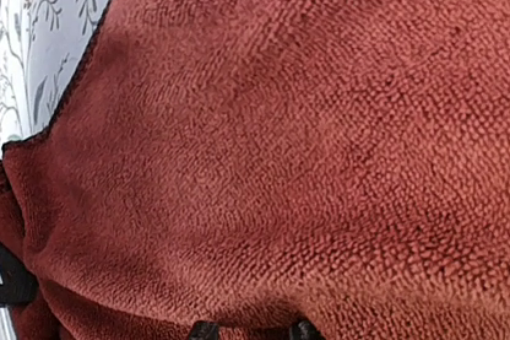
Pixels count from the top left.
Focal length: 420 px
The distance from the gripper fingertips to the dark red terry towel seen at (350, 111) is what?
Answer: approximately 59 mm
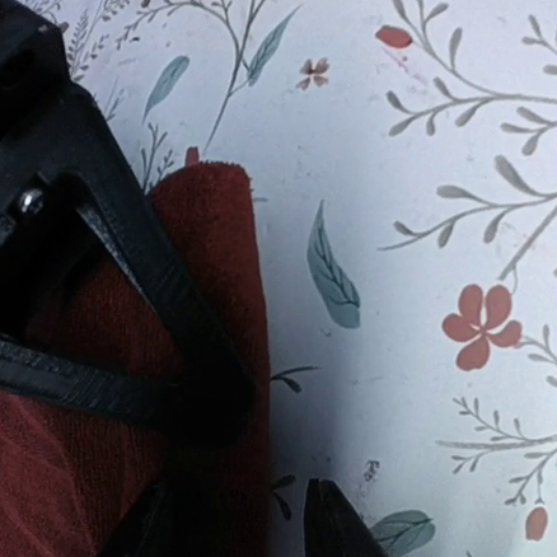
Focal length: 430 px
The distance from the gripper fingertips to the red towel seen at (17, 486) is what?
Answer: approximately 102 mm
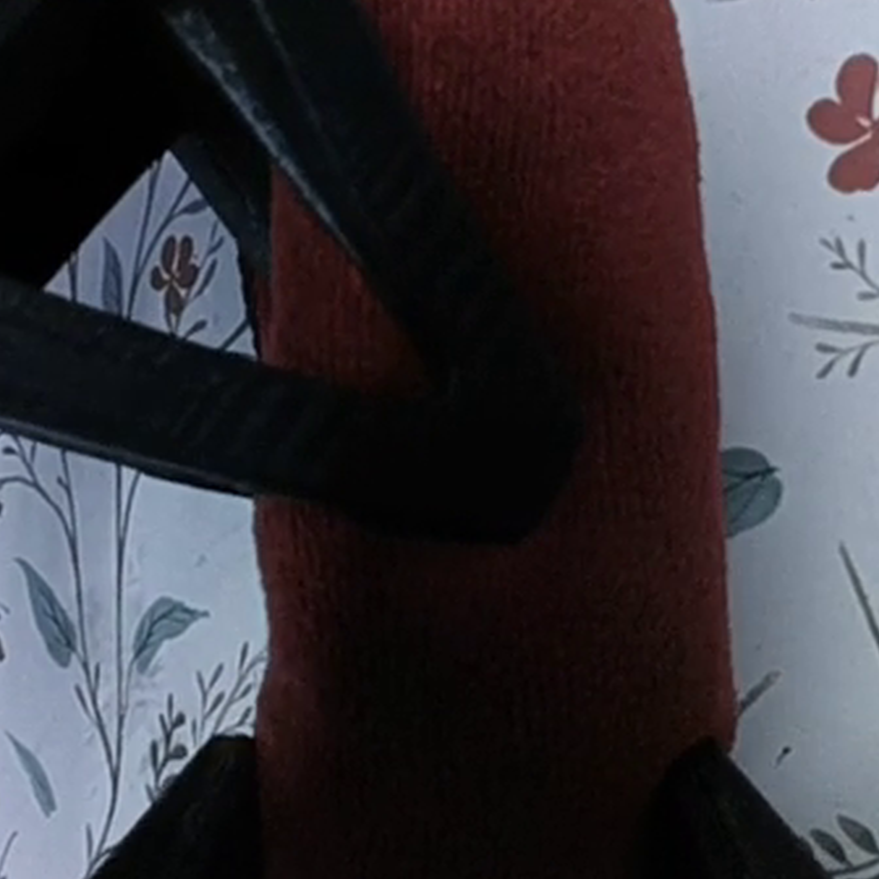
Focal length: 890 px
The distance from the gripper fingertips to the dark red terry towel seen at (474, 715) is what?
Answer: approximately 25 mm
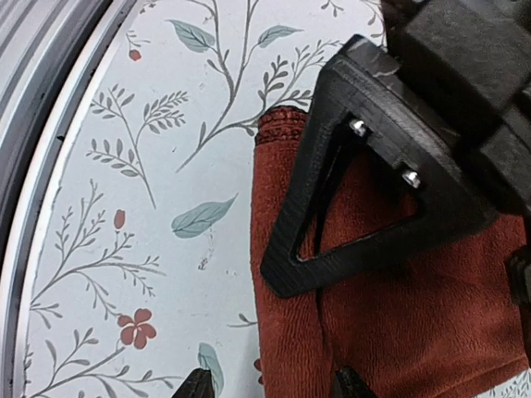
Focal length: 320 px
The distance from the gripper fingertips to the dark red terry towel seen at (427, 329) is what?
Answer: approximately 78 mm
